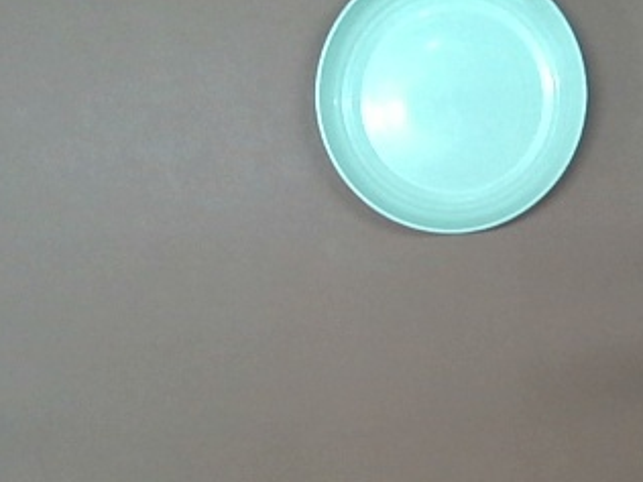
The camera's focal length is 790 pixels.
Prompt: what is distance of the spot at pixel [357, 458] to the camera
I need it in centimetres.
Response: 64.3 cm

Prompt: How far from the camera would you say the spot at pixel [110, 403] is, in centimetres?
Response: 67.6 cm

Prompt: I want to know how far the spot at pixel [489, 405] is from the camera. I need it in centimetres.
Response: 62.0 cm

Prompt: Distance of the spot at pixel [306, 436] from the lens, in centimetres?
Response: 64.9 cm

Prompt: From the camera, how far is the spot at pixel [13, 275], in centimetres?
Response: 68.1 cm

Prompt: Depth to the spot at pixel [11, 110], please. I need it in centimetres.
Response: 66.9 cm

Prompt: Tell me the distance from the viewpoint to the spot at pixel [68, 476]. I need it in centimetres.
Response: 68.8 cm

